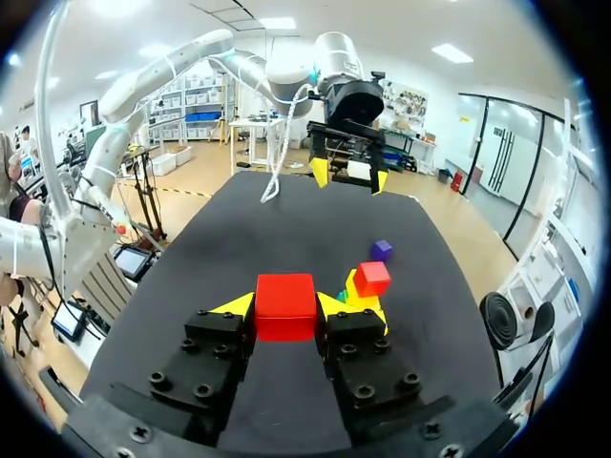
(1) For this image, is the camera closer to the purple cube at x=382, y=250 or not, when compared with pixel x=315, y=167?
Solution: no
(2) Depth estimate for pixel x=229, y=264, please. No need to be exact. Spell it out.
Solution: fourteen inches
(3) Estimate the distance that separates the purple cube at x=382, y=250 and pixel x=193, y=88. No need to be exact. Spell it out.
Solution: one hundred ninety-seven inches
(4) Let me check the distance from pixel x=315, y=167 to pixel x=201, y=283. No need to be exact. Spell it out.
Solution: ten inches
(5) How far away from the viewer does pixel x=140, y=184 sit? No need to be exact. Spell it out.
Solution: fifty-one inches
